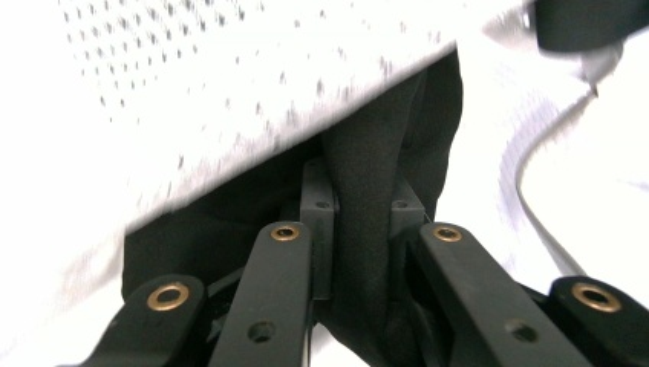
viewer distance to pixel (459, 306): 55mm.
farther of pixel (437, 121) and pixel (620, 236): Pixel (620, 236).
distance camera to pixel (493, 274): 62mm.
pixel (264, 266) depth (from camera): 64mm.
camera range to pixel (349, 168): 89mm.
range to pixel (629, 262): 186mm.
